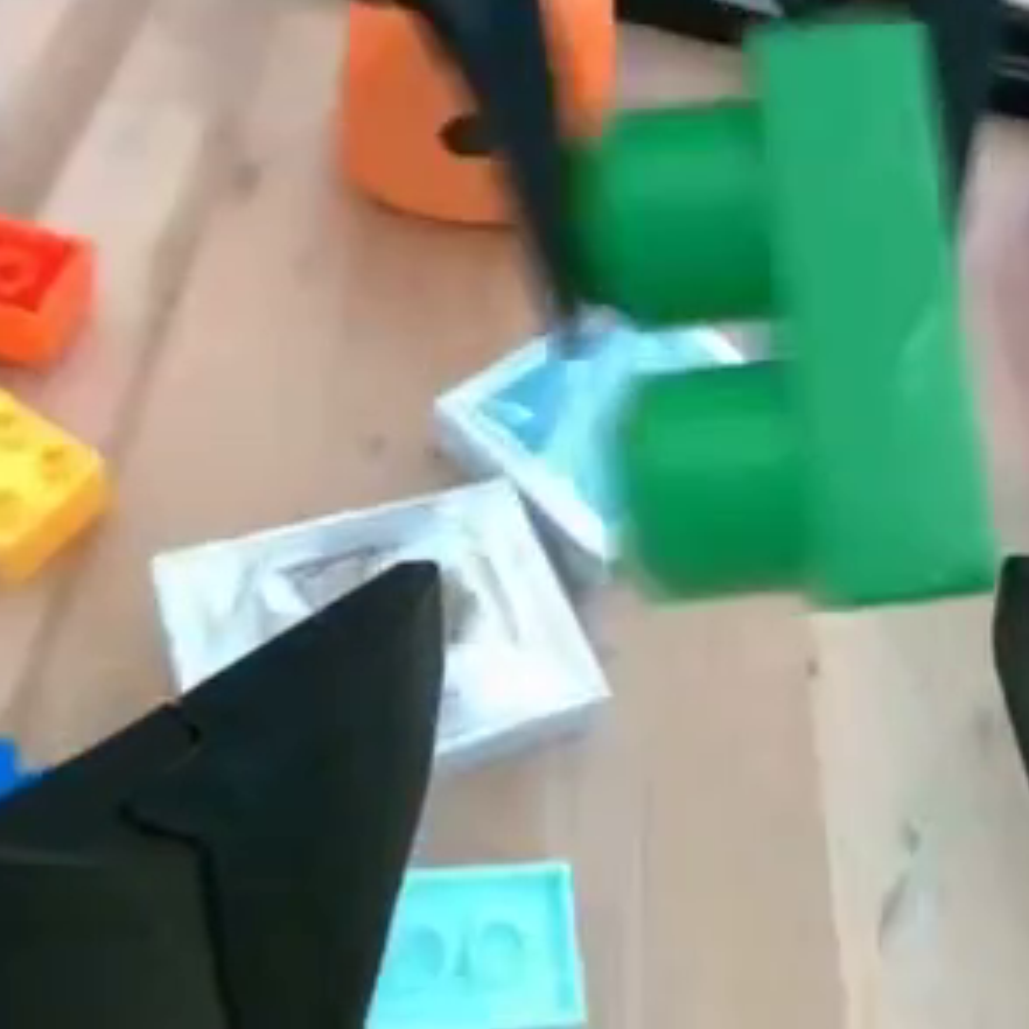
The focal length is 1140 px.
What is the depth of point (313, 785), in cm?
7.2
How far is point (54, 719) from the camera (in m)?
0.248
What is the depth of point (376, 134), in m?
0.354
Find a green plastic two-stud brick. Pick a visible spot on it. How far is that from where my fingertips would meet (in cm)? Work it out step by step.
Where the fingertips would meet: at (721, 598), depth ≈ 10.9 cm
Green plastic two-stud brick: at (761, 204), depth ≈ 12.2 cm
Forward = object depth - fingertip depth = 12.2 - 10.9 = 1.3 cm
Right of the fingertips ≈ 0.6 cm
Down from the fingertips ≈ -4.0 cm
Distance = √(forward² + right² + down²) = √(1.3² + 0.6² + (-4.0)²) = 4.2 cm
